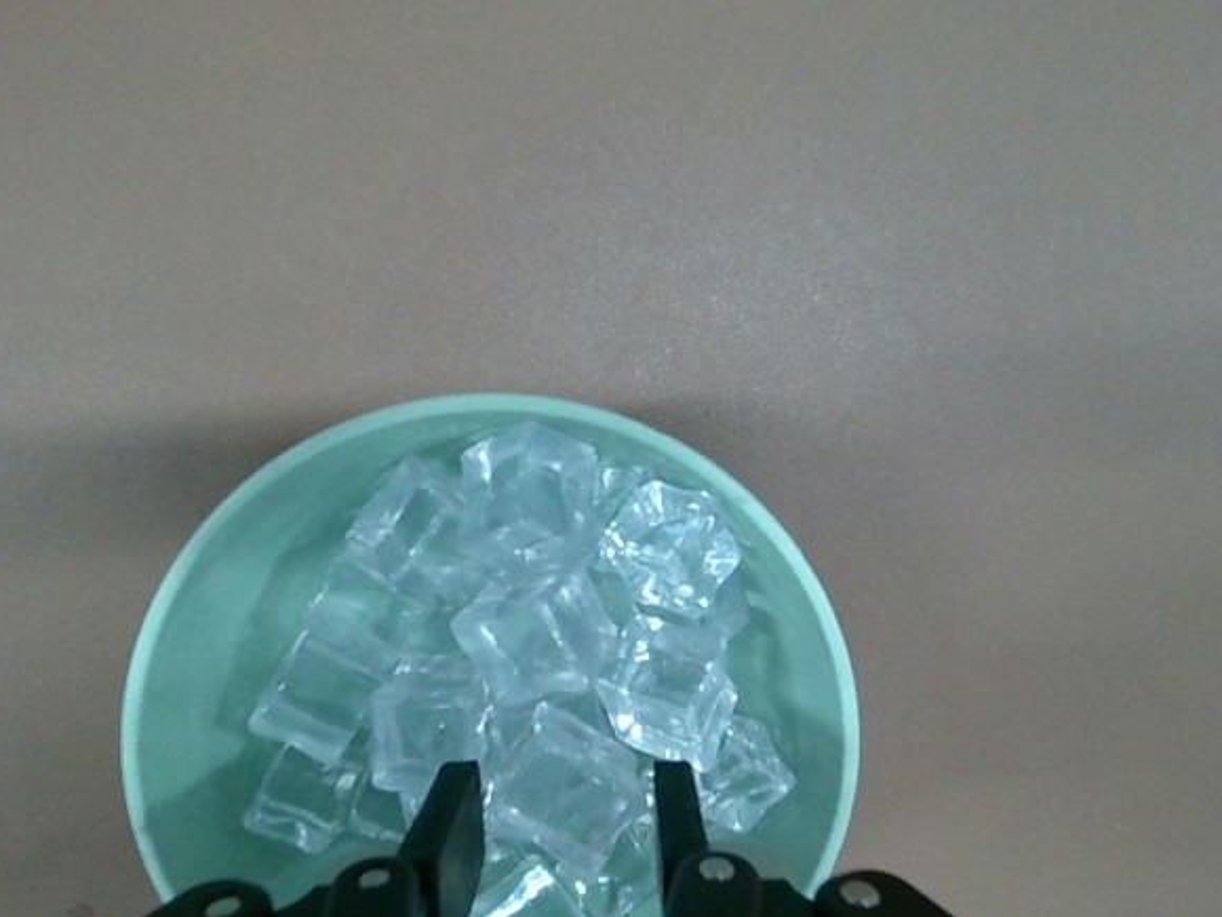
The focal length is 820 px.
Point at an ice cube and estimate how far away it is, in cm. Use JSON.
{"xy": [668, 542], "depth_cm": 16.1}
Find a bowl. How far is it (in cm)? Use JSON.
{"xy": [224, 616], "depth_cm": 15.5}
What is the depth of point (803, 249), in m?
0.19
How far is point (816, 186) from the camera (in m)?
0.19
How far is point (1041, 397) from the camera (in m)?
0.20
